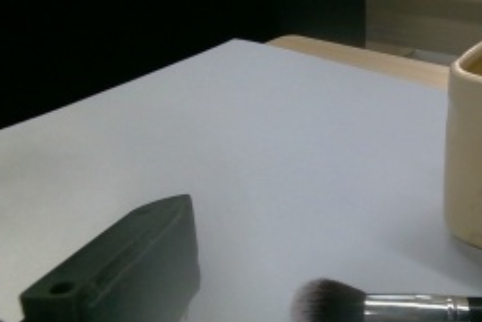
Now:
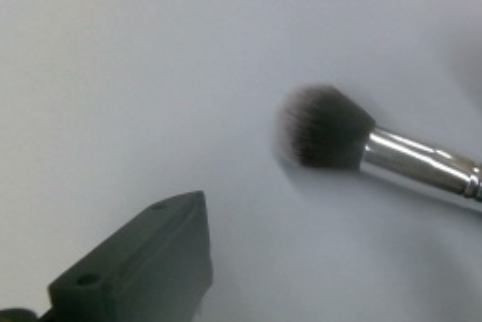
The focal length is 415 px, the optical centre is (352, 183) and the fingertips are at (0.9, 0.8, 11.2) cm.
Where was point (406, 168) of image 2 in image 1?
[400, 316]
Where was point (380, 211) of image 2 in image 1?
out of view
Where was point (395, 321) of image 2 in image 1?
out of view
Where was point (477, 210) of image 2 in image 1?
out of view
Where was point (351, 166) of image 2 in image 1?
out of view
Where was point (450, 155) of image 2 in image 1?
[427, 295]
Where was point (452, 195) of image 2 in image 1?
out of view
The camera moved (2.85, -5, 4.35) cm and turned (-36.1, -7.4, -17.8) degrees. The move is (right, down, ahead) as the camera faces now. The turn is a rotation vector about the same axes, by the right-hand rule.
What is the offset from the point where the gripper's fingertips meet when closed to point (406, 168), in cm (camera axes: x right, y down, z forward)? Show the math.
Match in image 1: (400, 316)
Lens distortion: small
Without the rotation = (400, 316) rotated by (36.1, 7.4, 17.8) degrees = (454, 67)
Shift in y = 67 - 168 = -101 px
Pixels from centre = 67 - 183 = -116 px
Depth = (focal length * move down - pixels from centre * move ahead) / shift = (415 * (-5) - (-116) * 4.35) / (-101) = (-2075 - (-504.6)) / (-101) = -1570.4 / (-101) = 15.5 cm
Right of the camera = (x - centre x) * depth / focal length = (406 - 352) * 15.5 / 415 = 2.0 cm
Down from the camera = (y - centre y) * depth / focal length = (168 - 183) * 15.5 / 415 = -0.6 cm
Offset = (right, down, depth) - fingertips = (2.0, -0.6, 15.5) - (0.9, 0.8, 11.2) = (1.1, -1.4, 4.3) cm
Is that point where the fingertips would close? no
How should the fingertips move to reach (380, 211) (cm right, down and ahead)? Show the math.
Match in image 1: out of view, so can't triangulate
Depth by eye ≈ 16.7 cm
Right of the camera = (x - centre x) * depth / focal length = (380 - 352) * 16.7 / 415 = 1.1 cm
Down from the camera = (y - centre y) * depth / focal length = (211 - 183) * 16.7 / 415 = 1.1 cm
Offset = (right, down, depth) - fingertips = (1.1, 1.1, 16.7) - (0.9, 0.8, 11.2) = (0.2, 0.3, 5.5) cm
Is that point where the fingertips would close? no
